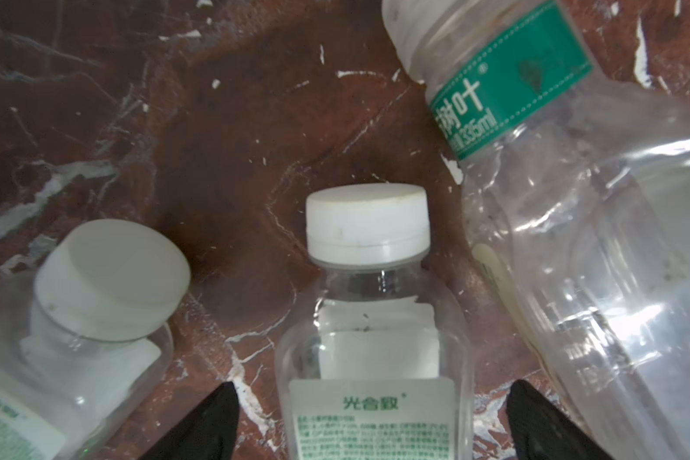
Suppose the gripper grabbed at its current spot and missed the white cap at [111, 283]; from the camera's view, was the white cap at [111, 283] to the right or left of the miss?
left
Should the camera swing left or right to bring the white cap at [111, 283] toward the centre of the view?
left
If the next step is grabbing the bottle at [65, 347], which way, right or left in the camera image, should the gripper head?
left
